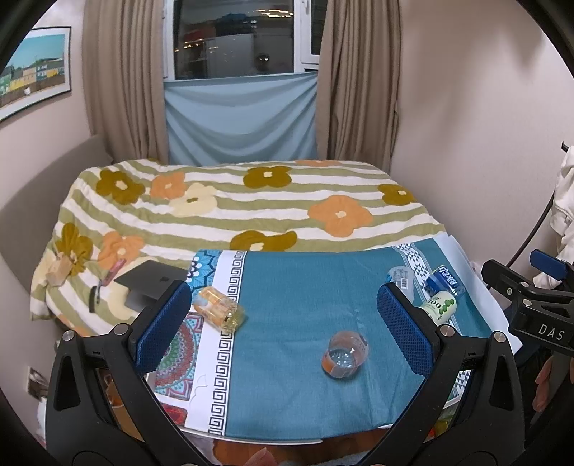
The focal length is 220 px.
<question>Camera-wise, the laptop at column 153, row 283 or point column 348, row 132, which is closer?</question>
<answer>laptop at column 153, row 283</answer>
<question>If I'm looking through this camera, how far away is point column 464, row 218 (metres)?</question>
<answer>0.82</answer>
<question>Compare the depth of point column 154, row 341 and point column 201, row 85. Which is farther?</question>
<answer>point column 201, row 85</answer>
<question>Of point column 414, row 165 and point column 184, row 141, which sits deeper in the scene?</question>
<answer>point column 184, row 141</answer>
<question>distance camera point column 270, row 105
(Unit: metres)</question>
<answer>1.40</answer>
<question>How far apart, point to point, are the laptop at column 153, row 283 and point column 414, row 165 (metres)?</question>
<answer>1.47</answer>
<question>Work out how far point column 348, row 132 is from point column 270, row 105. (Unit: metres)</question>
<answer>0.57</answer>
